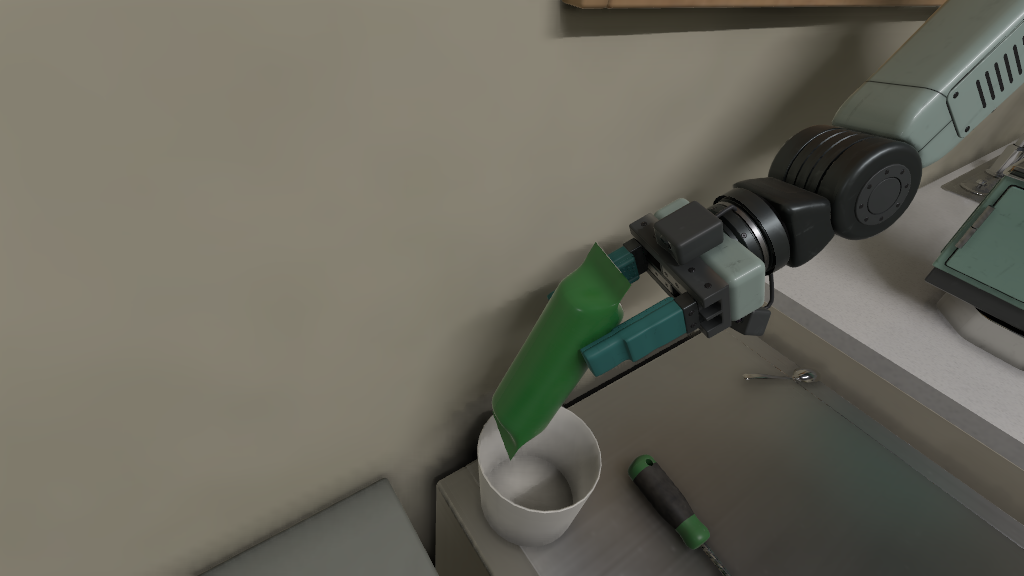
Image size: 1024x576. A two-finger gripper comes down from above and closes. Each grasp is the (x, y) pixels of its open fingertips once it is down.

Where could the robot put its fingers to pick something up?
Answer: [[499, 548], [540, 498]]

